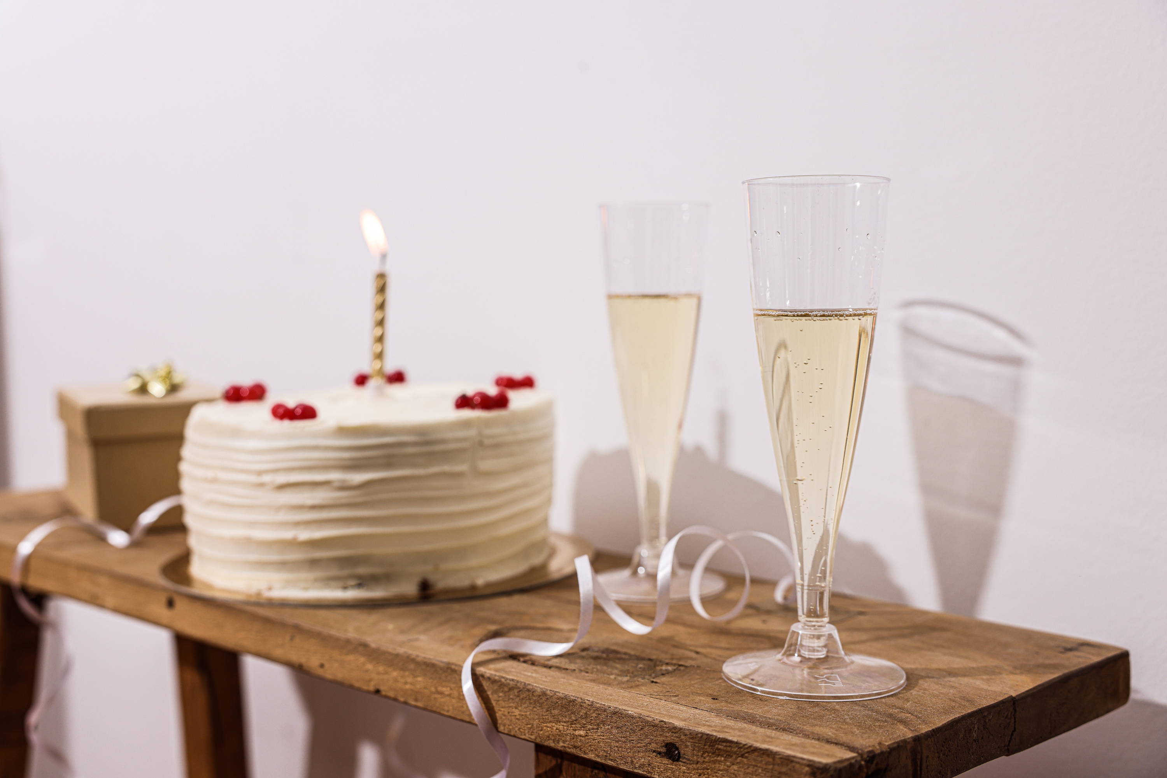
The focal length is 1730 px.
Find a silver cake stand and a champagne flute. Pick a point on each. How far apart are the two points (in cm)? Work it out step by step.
Silver cake stand: at (511, 584), depth ≈ 79.8 cm
Champagne flute: at (813, 404), depth ≈ 65.1 cm
Difference across the image ≈ 14.7 cm
Depth difference = 79.8 - 65.1 = 14.7 cm
Distance = √(difference across the image² + depth difference²) = √(14.7² + 14.7²) = 20.8 cm
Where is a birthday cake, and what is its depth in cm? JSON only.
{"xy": [369, 489], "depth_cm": 77.3}
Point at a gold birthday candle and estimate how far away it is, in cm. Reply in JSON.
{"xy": [378, 291], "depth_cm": 86.4}
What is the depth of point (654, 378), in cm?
78.3
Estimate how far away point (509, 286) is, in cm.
95.2
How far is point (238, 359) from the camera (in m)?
1.13
